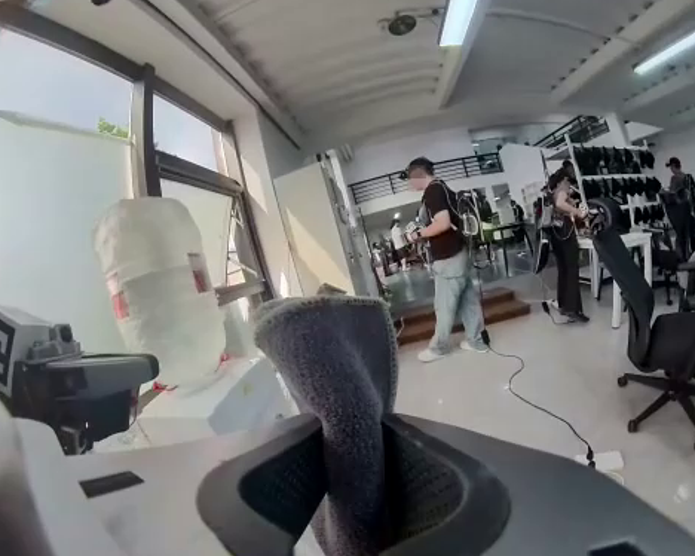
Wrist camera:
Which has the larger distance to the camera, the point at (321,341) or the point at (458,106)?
My answer is the point at (458,106).
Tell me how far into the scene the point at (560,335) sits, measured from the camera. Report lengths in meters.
About 1.52 meters.
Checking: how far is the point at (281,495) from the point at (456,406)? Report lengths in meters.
I get 1.57 meters.
